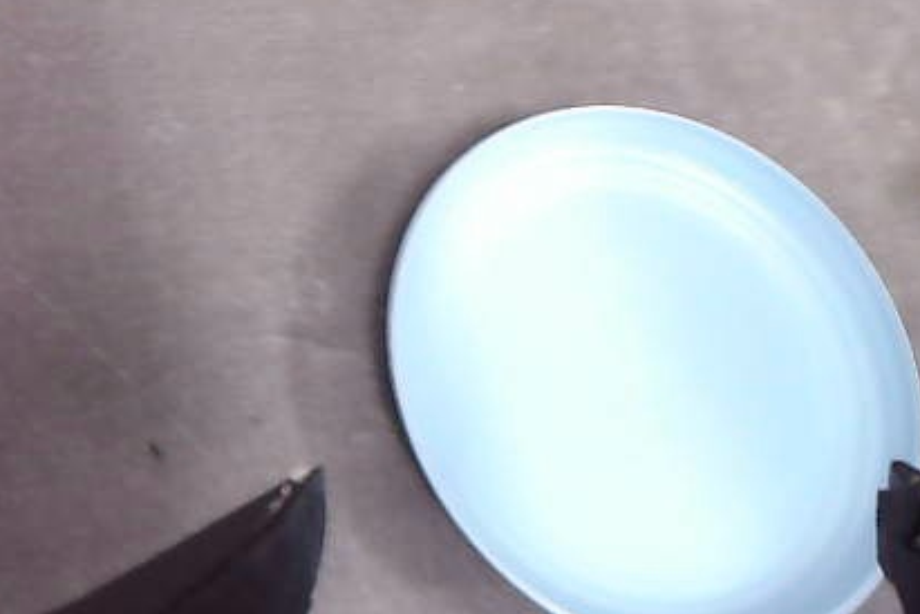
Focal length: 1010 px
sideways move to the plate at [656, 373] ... 2 cm to the right
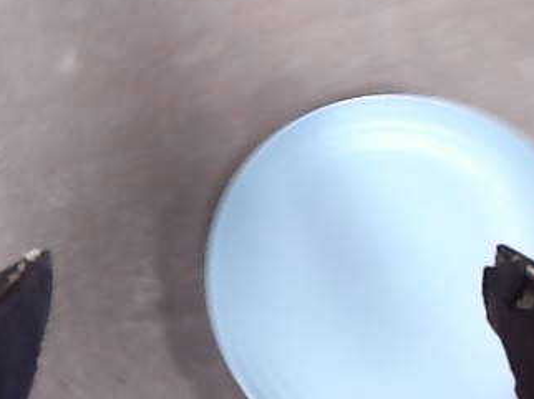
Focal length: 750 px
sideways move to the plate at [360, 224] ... 5 cm to the right
